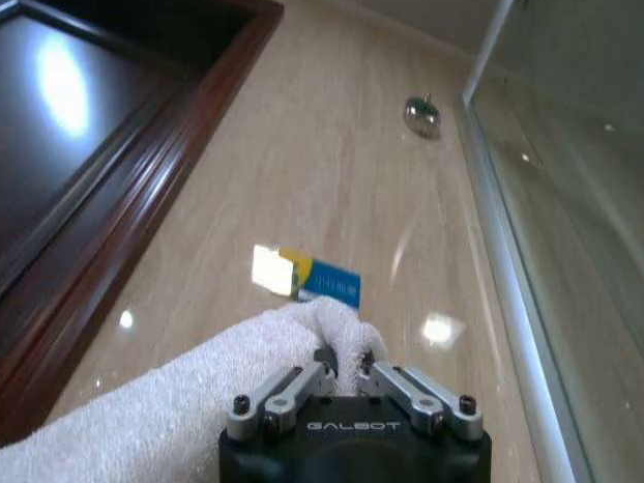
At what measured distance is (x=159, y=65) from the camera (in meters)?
0.871

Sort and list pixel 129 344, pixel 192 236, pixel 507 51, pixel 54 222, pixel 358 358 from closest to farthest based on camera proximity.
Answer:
pixel 358 358 < pixel 129 344 < pixel 192 236 < pixel 54 222 < pixel 507 51

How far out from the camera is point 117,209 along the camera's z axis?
42.6 centimetres

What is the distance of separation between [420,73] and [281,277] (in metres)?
0.750

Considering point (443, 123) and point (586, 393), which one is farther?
point (443, 123)

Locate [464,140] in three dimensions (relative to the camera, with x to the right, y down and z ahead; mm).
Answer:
(334, -177, 783)

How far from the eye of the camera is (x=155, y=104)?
0.778 metres

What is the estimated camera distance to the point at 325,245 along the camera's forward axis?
0.502 metres

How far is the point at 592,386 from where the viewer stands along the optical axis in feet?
1.262

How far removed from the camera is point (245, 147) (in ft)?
1.933

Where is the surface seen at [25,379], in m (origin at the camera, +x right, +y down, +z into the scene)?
(-0.262, 0.092, 0.295)

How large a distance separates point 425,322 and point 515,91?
1.798 ft

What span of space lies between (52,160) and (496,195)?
82.1 centimetres

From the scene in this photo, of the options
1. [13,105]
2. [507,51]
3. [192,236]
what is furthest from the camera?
[507,51]

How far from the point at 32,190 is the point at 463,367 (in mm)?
702

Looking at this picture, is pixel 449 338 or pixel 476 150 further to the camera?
pixel 476 150

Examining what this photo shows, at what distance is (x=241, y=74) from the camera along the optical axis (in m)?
0.701

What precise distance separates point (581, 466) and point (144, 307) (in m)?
0.504

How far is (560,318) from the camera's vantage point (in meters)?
0.443

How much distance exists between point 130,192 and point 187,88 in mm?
464

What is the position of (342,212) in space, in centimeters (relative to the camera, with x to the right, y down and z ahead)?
(3.3, -3.5, 55.1)

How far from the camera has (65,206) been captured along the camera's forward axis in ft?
1.805
